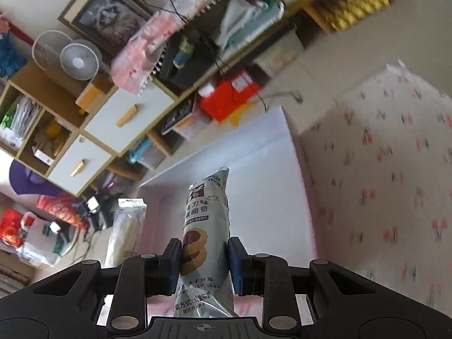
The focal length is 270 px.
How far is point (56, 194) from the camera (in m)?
1.349
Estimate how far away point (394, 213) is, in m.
0.182
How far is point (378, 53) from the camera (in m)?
0.661
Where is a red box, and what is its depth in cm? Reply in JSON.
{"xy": [232, 92], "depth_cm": 98.9}
